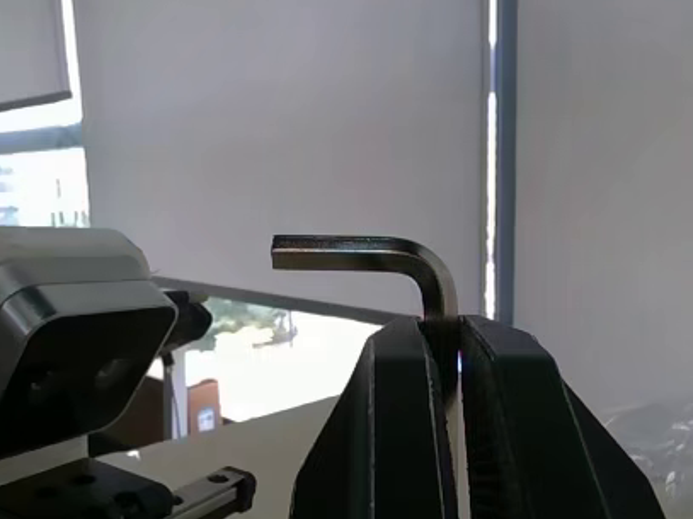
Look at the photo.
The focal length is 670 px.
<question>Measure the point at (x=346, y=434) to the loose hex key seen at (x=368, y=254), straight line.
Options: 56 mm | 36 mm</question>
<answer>36 mm</answer>
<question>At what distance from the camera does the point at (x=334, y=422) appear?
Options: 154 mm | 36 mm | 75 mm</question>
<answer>75 mm</answer>
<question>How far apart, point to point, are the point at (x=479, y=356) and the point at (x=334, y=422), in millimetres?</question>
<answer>20 mm</answer>
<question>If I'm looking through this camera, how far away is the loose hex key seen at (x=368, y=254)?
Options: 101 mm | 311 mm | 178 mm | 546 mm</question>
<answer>101 mm</answer>
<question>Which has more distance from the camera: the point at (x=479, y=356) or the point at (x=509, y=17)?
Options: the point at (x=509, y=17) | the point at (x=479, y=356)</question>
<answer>the point at (x=509, y=17)</answer>
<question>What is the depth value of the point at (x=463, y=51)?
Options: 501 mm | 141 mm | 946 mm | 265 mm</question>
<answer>946 mm</answer>
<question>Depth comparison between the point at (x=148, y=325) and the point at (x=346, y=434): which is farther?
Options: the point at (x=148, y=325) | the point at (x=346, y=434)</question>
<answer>the point at (x=148, y=325)</answer>
